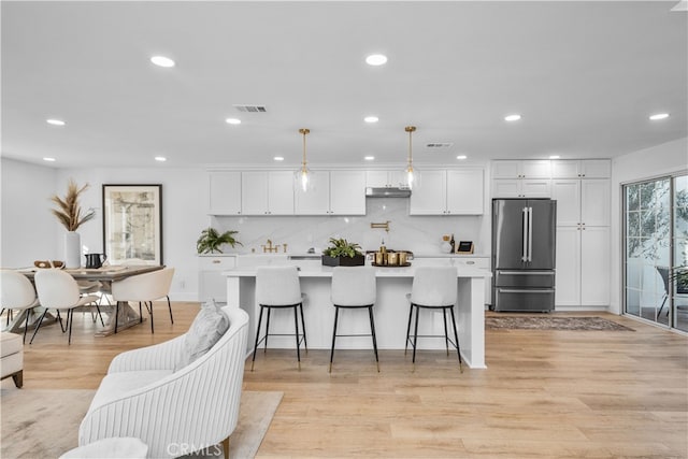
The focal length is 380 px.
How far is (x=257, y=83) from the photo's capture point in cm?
291

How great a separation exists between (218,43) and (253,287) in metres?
2.55

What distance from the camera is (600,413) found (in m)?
2.74

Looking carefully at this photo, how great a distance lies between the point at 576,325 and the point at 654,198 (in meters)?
2.10

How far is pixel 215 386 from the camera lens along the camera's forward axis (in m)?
1.93

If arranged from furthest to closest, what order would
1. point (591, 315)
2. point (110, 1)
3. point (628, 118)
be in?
point (591, 315)
point (628, 118)
point (110, 1)

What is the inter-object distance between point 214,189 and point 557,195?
5695mm

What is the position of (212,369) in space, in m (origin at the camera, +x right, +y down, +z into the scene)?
(-0.66, 0.70, 1.91)

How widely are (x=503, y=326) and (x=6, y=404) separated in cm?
522

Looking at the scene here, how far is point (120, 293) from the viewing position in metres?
4.75

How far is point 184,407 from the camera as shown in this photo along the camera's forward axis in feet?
6.10

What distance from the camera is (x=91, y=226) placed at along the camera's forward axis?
690 cm

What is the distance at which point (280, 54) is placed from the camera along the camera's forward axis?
243cm

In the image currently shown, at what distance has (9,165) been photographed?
19.9 feet

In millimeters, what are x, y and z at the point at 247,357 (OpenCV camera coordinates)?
(-978, 1301, 3881)

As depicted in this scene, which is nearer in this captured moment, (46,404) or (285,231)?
(46,404)

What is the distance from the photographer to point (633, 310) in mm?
5754

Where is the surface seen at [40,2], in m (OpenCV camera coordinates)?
(-1.50, -1.12, 1.89)

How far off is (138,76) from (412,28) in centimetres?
200

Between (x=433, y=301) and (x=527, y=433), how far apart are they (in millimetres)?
1254

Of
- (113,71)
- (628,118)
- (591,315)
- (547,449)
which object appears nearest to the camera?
(547,449)

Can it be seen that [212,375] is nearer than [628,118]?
Yes

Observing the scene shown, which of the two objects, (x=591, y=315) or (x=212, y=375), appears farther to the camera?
(x=591, y=315)
